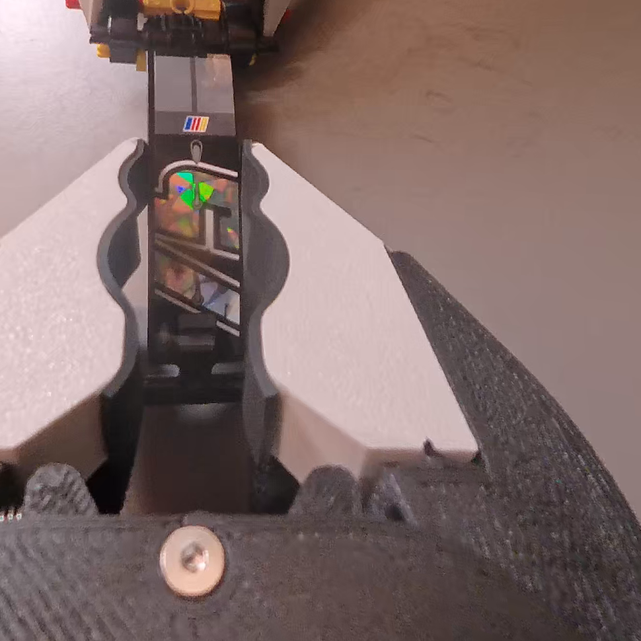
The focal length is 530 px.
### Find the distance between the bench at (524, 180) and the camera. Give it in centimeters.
around 15.9cm

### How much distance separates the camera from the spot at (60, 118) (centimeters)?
around 15.3cm

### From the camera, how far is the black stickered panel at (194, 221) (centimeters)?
around 12.8cm

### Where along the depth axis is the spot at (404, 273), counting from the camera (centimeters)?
around 9.7cm

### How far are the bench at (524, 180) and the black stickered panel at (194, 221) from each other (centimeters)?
around 9.3cm

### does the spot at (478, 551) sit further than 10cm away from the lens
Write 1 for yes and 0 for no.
0

